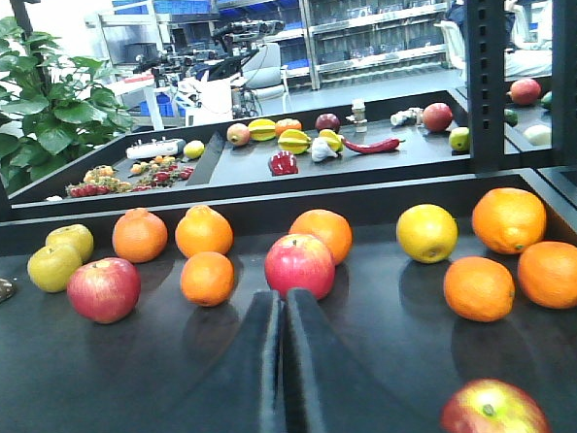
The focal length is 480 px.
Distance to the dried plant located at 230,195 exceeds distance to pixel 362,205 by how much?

The camera can't see the dried plant from here.

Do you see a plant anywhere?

Yes.

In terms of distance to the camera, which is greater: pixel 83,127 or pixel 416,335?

Pixel 83,127.

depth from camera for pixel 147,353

60.6 cm.

